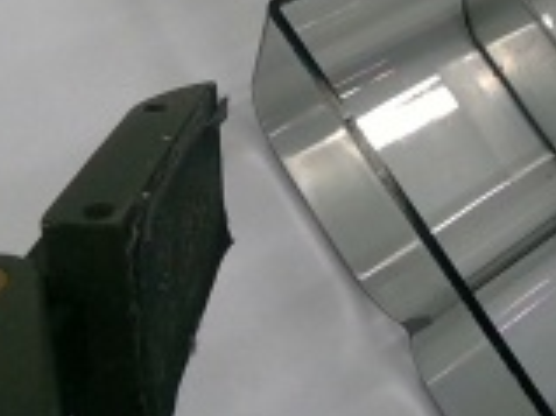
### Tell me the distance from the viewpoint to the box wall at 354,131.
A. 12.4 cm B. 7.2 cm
A

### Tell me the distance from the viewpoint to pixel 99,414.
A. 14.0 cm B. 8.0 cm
B

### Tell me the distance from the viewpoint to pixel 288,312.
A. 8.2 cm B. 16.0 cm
B

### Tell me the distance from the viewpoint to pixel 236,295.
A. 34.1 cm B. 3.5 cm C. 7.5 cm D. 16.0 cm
D

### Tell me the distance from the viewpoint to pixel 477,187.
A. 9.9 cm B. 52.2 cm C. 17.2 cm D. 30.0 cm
C

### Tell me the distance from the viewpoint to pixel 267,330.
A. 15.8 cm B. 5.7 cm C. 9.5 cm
A

